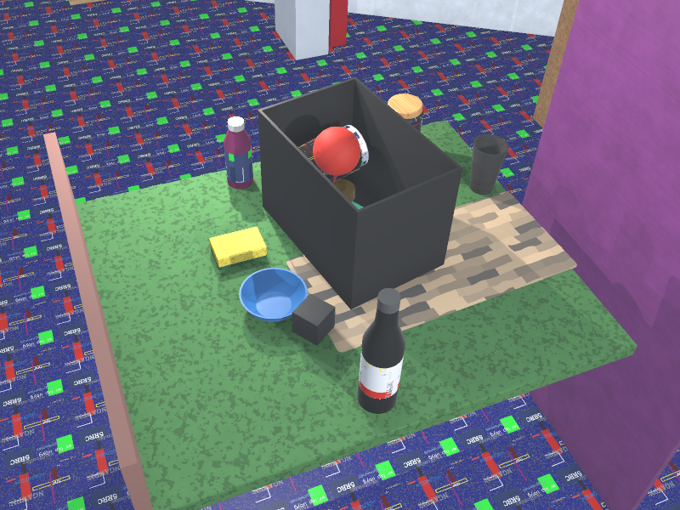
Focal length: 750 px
which is nearer, the bottle at (238, 155) or the cube at (314, 319) cube
Roughly how much farther back than the cup at (486, 162) is pixel (83, 410)? Report lengths in centimeters. Digits only. 71
camera to the bowl at (272, 294) distance pls
Report lengths in centimeters. Digits only. 127
Can you tell me which is farther away, pixel (384, 328) or pixel (410, 441)? pixel (410, 441)
What is the distance between the cube at (314, 319) and the bowl at (272, 294), measured point to point? Report lengths in centimeters. Digits only. 12
Please tell me the depth of pixel (478, 412) as seen from the camera. Report lengths in centimeters. Digits only. 216
